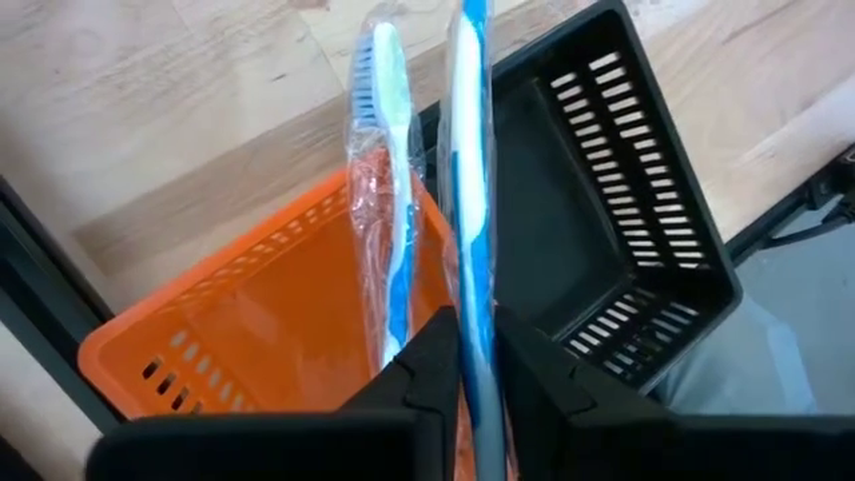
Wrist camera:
If the robot turned its wrist camera as little as possible so that the orange basket at x=269, y=321 ended up dead centre, would it turn right or left? Answer: Left.
Would panning the wrist camera slightly right bring the orange basket at x=269, y=321 nearer the image centre? Answer: No.
